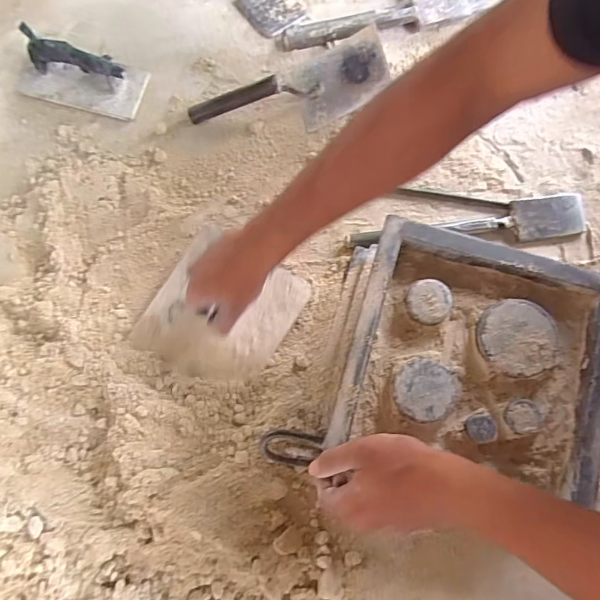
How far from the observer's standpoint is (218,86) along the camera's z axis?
24.84 inches

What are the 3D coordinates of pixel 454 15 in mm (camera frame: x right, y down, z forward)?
(230, -425, 640)

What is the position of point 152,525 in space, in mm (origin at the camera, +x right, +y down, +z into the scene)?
(-153, 232, 443)

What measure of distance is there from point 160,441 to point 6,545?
0.588ft

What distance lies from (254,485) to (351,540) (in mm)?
124

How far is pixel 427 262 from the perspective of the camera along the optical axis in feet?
1.49

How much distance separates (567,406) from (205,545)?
0.39 meters

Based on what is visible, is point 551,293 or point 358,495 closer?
point 358,495

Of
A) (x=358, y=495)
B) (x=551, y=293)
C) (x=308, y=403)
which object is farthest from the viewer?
(x=308, y=403)

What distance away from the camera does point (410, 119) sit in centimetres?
32.3

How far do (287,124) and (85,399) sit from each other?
0.45 m

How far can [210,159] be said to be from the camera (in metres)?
0.61

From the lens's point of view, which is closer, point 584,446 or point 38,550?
point 584,446

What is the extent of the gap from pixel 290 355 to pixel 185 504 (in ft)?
0.64

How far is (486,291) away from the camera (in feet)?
1.44

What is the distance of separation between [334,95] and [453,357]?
1.316 feet

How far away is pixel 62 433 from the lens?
497mm

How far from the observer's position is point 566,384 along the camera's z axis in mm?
412

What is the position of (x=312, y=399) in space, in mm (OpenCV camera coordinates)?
(15, 115, 498)

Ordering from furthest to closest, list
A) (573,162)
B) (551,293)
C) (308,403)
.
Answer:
(573,162)
(308,403)
(551,293)

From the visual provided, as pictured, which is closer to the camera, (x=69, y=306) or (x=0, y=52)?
(x=69, y=306)

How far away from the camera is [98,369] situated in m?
0.50

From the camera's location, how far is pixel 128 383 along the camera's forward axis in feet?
1.61
